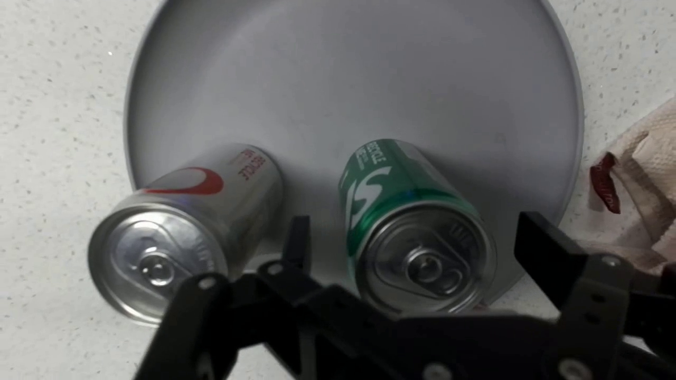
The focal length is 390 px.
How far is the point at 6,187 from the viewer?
24.7cm

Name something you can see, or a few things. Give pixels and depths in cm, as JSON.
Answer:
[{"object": "green can", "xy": [409, 221], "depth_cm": 13.5}, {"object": "gray plate", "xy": [370, 68], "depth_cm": 22.4}]

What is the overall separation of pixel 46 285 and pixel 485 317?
0.978 feet

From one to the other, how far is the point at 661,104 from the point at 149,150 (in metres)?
0.308

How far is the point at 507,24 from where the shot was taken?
0.703 feet

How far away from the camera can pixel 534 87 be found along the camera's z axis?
8.78 inches

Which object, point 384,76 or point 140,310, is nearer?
point 140,310

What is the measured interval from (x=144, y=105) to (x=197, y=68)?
38mm

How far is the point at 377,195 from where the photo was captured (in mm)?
152

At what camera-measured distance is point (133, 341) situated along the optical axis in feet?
0.934

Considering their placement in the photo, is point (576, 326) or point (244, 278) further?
point (244, 278)

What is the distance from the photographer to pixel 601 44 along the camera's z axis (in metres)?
0.222

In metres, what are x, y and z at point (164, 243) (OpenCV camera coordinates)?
(-0.065, 0.020, 0.143)

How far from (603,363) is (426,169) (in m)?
0.108

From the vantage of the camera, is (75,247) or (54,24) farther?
(75,247)

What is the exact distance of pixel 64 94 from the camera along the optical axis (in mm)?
229

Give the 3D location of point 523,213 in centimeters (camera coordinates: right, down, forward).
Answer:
(7.4, 0.9, 15.7)

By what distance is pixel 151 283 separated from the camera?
0.482 feet
